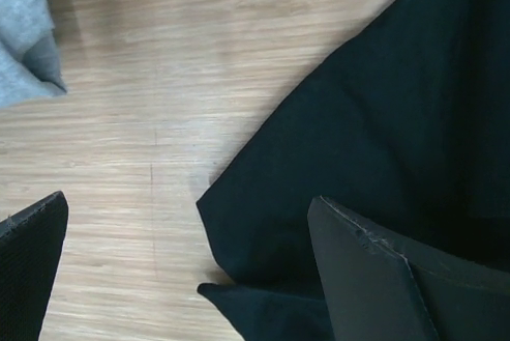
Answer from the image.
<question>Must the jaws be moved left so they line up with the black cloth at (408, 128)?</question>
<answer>no</answer>
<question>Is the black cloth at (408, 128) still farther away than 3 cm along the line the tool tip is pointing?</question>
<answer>yes</answer>
